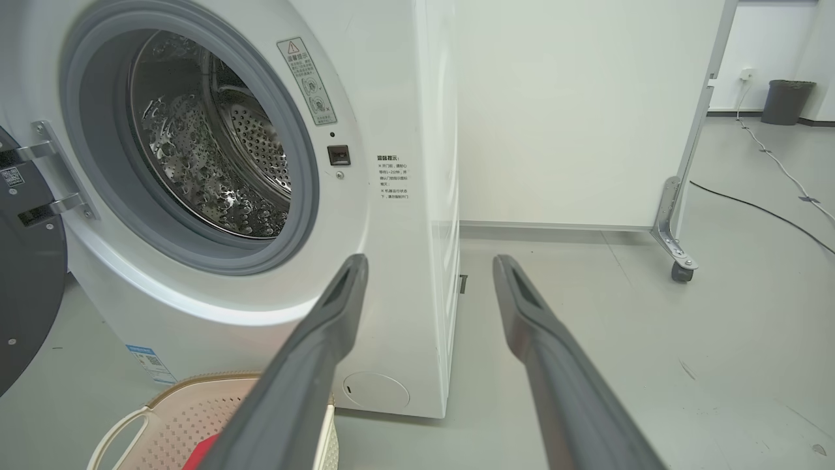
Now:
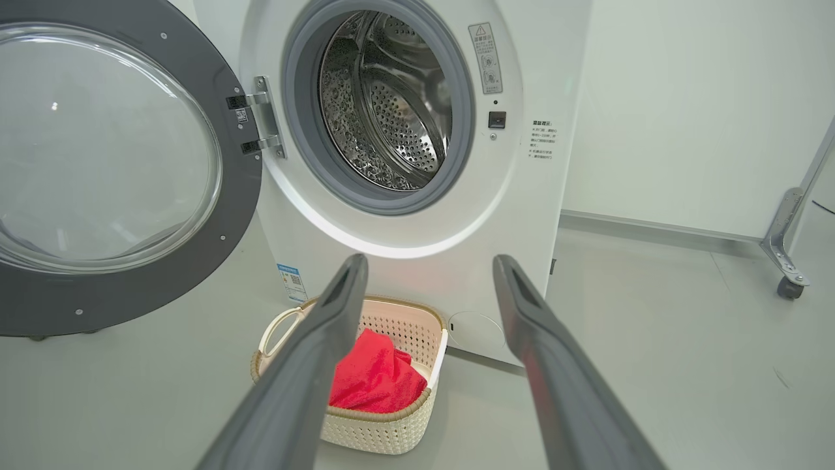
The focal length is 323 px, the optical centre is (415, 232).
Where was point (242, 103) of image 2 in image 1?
[14, 160]
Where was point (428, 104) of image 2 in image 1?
hidden
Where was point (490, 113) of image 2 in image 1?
[329, 148]
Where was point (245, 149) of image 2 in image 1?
[29, 219]
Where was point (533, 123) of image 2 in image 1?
[378, 158]
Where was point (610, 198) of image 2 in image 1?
[511, 204]
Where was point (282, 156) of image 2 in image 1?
[93, 218]
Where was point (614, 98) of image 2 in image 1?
[498, 107]
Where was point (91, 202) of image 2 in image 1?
out of view
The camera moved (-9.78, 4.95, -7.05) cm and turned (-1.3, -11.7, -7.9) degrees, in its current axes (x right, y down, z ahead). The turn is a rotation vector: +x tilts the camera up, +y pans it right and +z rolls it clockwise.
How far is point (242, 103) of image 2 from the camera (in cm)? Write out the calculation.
Same point in image 1: (14, 160)
Lens distortion: too large to triangulate
Estimated depth ≈ 48.1 cm
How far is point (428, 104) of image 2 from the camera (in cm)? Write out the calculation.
Same point in image 1: hidden, so can't triangulate
Estimated depth ≈ 77.3 cm
